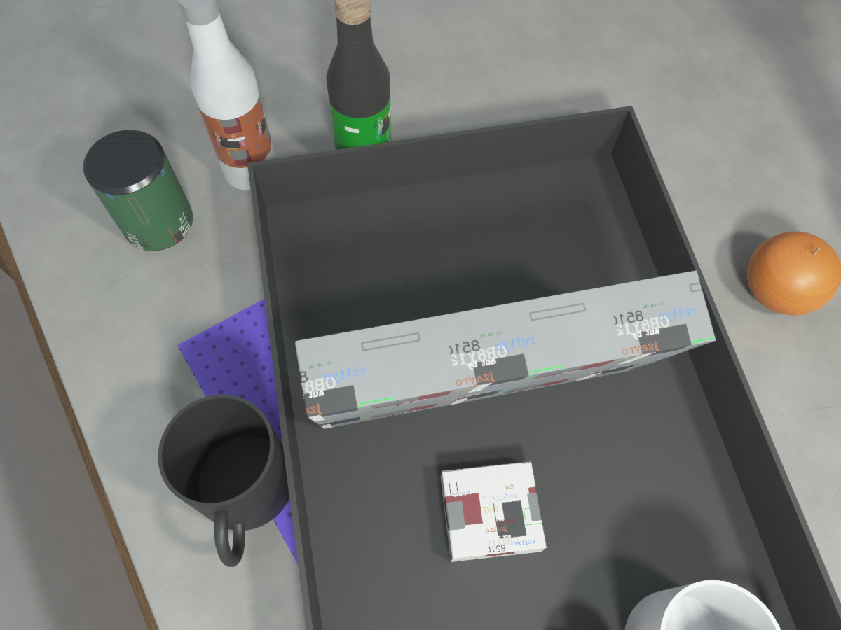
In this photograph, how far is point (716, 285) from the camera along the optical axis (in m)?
0.747

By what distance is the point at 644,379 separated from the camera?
698 mm

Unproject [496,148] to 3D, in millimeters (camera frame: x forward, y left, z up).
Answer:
(761, -81, 177)

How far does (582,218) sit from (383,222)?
8.48 inches

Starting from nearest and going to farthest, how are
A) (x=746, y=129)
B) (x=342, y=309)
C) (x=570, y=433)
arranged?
(x=570, y=433) → (x=342, y=309) → (x=746, y=129)

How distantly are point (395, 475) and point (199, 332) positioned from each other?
24.2cm

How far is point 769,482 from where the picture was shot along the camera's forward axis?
0.606 m

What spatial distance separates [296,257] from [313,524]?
0.891 ft

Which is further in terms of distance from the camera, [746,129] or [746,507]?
[746,129]

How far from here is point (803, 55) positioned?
2.913 feet

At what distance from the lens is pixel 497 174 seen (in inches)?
31.40

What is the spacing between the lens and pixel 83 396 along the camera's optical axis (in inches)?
26.82

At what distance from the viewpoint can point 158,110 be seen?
829mm

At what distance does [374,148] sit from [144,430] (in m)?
0.350

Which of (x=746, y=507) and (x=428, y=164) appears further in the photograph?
(x=428, y=164)

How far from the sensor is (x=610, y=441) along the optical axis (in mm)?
671

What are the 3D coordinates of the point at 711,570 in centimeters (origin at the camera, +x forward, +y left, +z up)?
(62.4, -25.3, -22.2)
